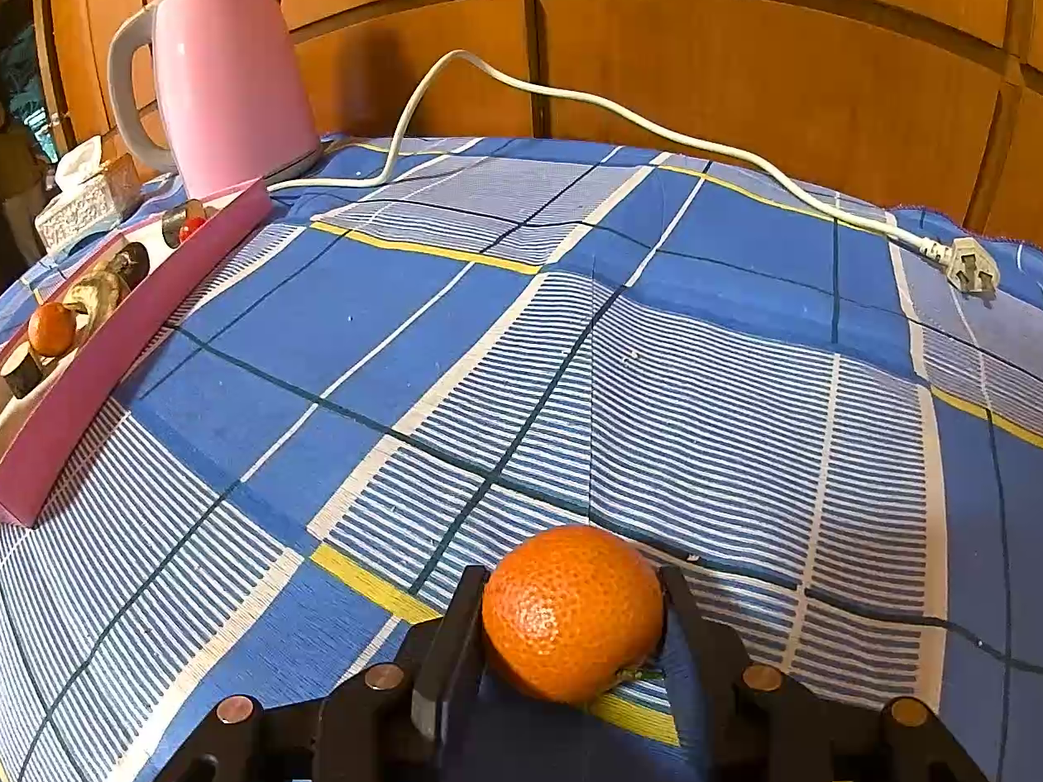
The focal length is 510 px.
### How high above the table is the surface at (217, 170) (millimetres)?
Approximately 40 millimeters

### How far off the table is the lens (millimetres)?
Approximately 117 millimeters

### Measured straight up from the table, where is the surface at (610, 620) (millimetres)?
Approximately 28 millimeters

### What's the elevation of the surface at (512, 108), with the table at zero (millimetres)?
Approximately 23 millimeters

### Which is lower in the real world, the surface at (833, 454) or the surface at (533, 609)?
The surface at (833, 454)

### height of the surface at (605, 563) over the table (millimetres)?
Approximately 29 millimeters

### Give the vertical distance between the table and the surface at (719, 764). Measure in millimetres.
Approximately 40 millimeters

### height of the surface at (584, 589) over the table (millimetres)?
Approximately 29 millimeters

